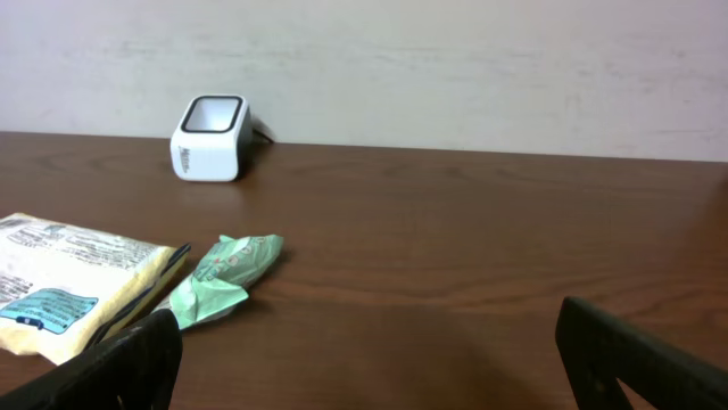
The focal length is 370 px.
- depth of the surface at (118,358): 7.2 cm
- the surface at (491,318) depth estimate: 30.2 cm
- the surface at (182,295) to the surface at (612,39) straight line: 59.3 cm
- the surface at (166,204) observed depth: 44.3 cm
- the surface at (491,318) to the surface at (118,358) dist: 28.5 cm
- the surface at (612,39) camera range: 49.0 cm
- more distant: the surface at (360,321) or the surface at (403,240): the surface at (403,240)
